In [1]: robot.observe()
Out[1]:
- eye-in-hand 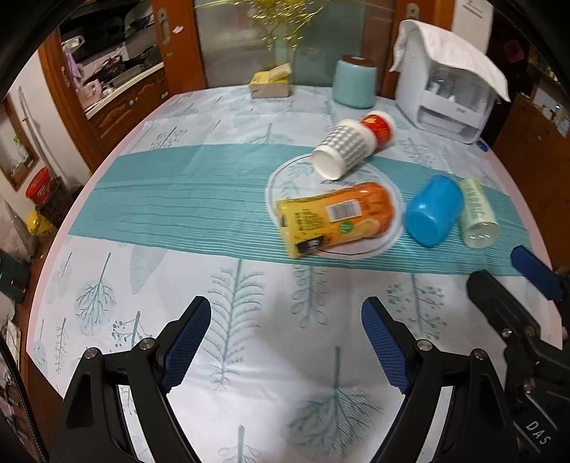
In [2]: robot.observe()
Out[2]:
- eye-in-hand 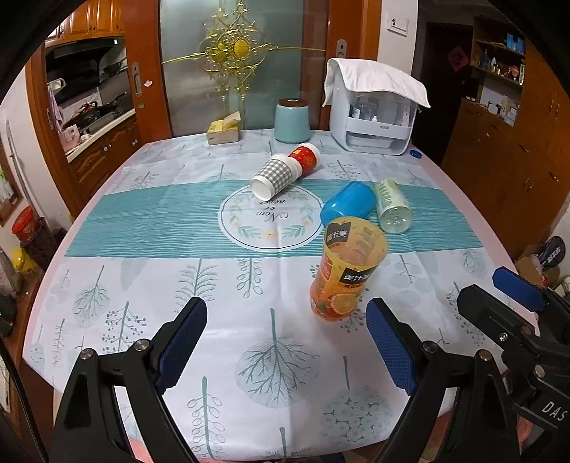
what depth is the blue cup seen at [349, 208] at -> approximately 34.8cm
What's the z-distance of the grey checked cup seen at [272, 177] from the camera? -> approximately 40.8cm
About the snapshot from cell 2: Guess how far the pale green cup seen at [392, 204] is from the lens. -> approximately 34.9cm
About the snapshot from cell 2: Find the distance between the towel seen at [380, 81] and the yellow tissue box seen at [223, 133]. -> approximately 50.3cm
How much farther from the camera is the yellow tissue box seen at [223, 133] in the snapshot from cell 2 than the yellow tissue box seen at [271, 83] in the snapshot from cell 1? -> 16.2cm
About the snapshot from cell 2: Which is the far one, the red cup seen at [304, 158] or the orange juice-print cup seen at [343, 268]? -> the red cup
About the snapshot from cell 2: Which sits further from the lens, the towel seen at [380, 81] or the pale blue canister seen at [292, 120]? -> the pale blue canister
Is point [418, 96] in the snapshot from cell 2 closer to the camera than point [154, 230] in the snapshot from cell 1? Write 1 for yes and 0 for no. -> 0
